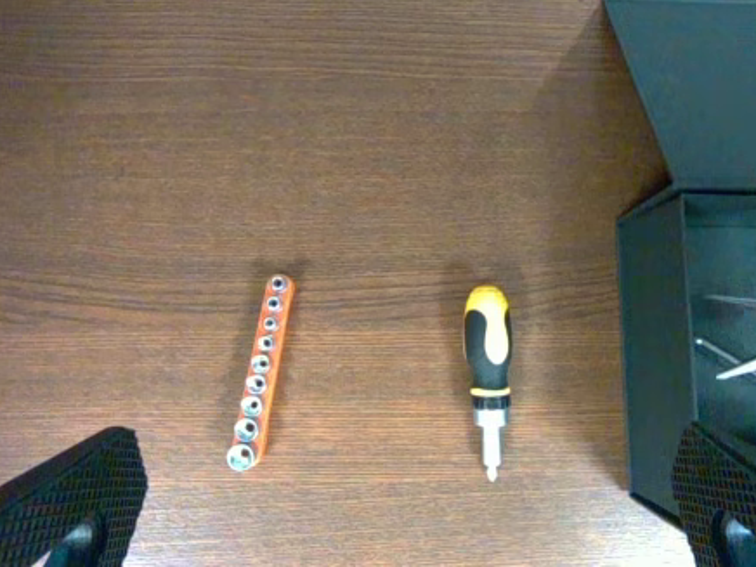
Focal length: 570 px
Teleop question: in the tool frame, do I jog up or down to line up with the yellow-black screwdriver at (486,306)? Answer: Shift down.
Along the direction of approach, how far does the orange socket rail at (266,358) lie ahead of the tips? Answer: Looks like 21.5 cm.
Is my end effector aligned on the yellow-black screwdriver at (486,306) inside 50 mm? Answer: nope
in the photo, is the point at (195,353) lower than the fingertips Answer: Nope.
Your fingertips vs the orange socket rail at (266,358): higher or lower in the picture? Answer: The fingertips are lower in the picture.
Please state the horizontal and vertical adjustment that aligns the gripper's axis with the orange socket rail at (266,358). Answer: Move 9.1 cm left and 13.9 cm down.
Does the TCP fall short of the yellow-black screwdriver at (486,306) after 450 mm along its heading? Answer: nope
